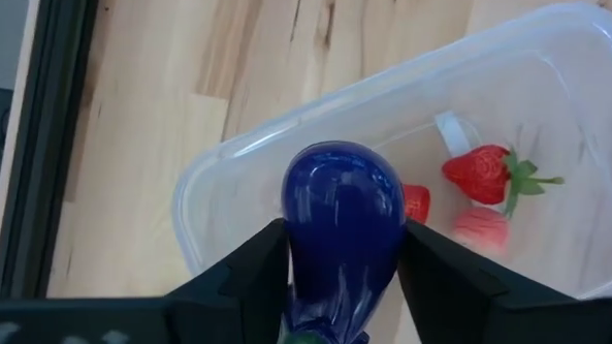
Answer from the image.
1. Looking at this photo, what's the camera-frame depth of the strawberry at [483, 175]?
Roughly 17.2 cm.
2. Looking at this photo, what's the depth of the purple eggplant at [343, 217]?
Roughly 8.9 cm.
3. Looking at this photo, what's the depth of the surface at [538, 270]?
Roughly 20.0 cm.
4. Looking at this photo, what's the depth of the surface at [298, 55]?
Roughly 20.7 cm.
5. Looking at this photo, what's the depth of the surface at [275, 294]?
Roughly 8.0 cm.
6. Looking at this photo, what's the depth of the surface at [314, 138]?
Roughly 20.7 cm.
